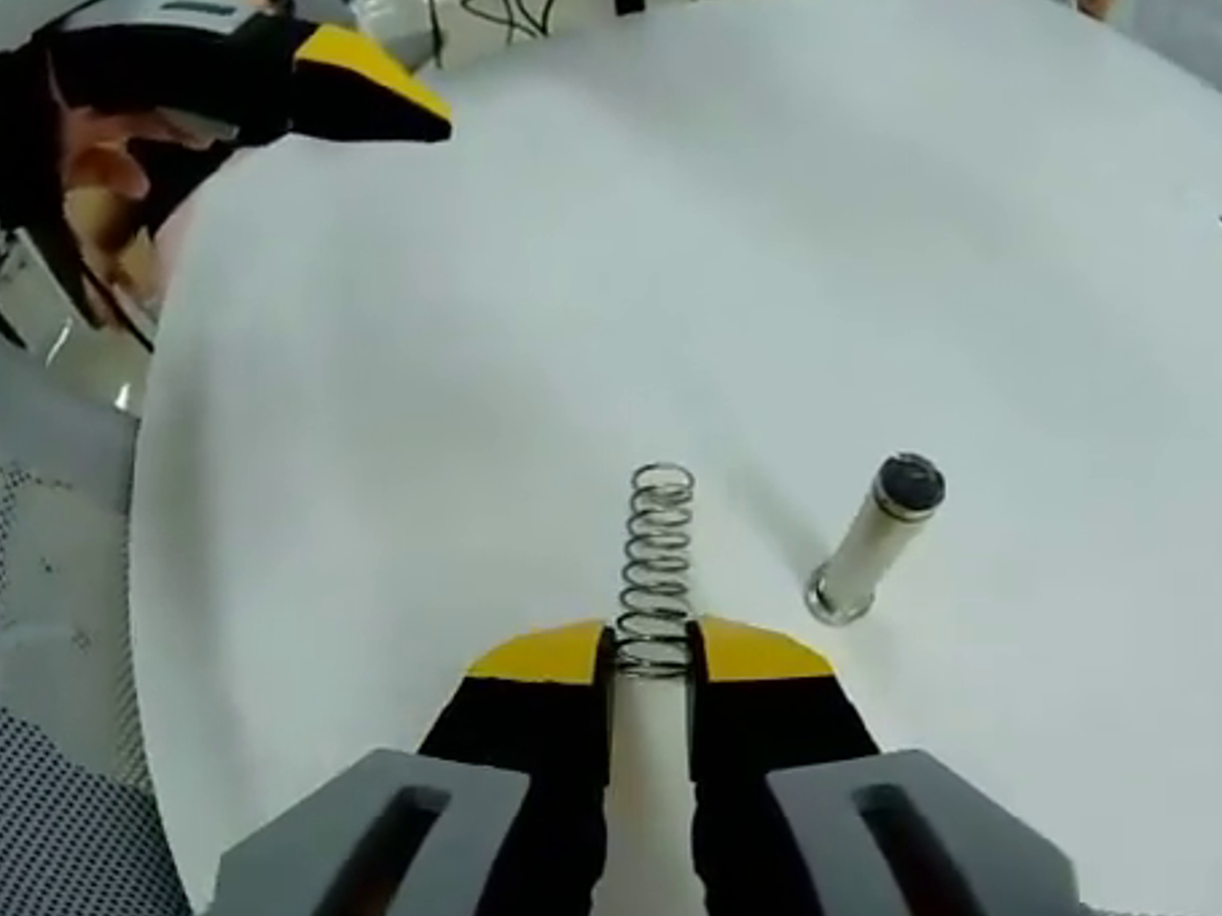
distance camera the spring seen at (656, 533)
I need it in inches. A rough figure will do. 5 inches, roughly.
